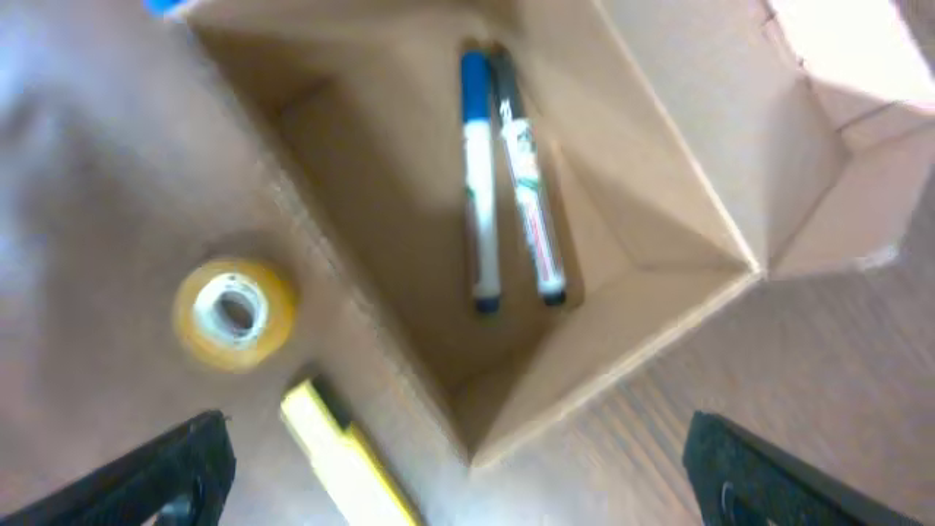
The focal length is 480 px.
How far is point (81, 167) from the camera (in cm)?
26.0
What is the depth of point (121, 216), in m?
0.262
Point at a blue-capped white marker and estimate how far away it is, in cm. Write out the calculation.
Pixel: (475, 75)
Edge pixels: (473, 51), (486, 313)
Apparent size = √((486 − 473)² + (313 − 51)²) = 262 px
Actual size ≈ 14.8 cm
Depth = focal length × actual size / apparent size = 480 × 14.8 / 262 = 27.1 cm
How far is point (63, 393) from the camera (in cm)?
25.9
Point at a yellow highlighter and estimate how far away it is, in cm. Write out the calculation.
Pixel: (358, 484)
Edge pixels: (320, 479), (369, 447)
Apparent size = √((369 − 320)² + (479 − 447)²) = 59 px
Actual size ≈ 3.0 cm
Depth = focal length × actual size / apparent size = 480 × 3.0 / 59 = 24.4 cm
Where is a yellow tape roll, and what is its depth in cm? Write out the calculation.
Pixel: (235, 300)
Edge pixels: (193, 272), (272, 351)
Apparent size = √((272 − 193)² + (351 − 272)²) = 112 px
Actual size ≈ 5.8 cm
Depth = focal length × actual size / apparent size = 480 × 5.8 / 112 = 24.9 cm
